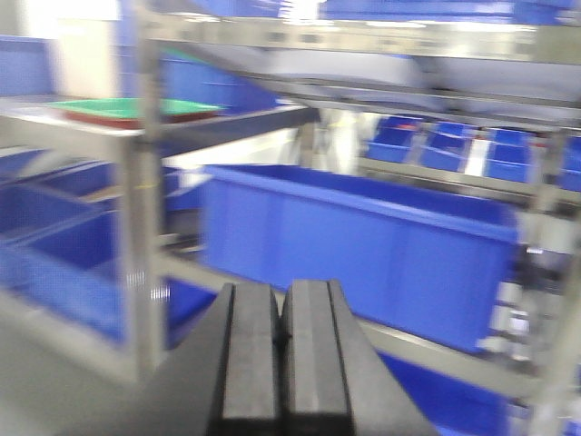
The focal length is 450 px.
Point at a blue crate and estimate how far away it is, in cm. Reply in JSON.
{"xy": [420, 258], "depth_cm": 59.3}
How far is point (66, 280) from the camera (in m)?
1.08
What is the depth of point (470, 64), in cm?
59.6
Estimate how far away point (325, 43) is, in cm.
61.6
